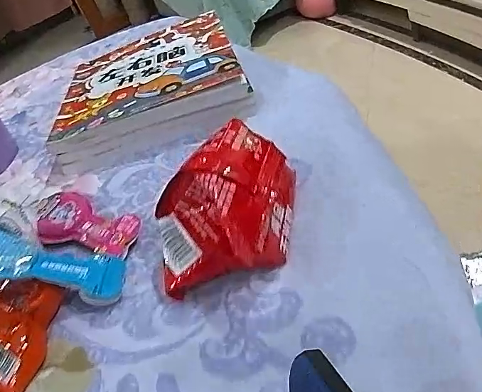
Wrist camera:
The blue wrapper @ (34, 262) lies at roughly 20.4 centimeters from the camera.
The pink wrapper @ (84, 227) lies at roughly 25.7 centimeters from the camera.
The red bag @ (227, 206) lies at roughly 18.0 centimeters from the camera.
Pixel (256, 355) lies at roughly 16.5 centimeters from the camera.
Pixel (129, 62) lies at roughly 39.7 centimeters from the camera.
Pixel (374, 295) lies at roughly 17.0 centimeters from the camera.
Looking through the camera, pixel (276, 362) is about 16.1 centimeters away.
Seen from the camera, pixel (8, 282) lies at a depth of 19.2 centimeters.
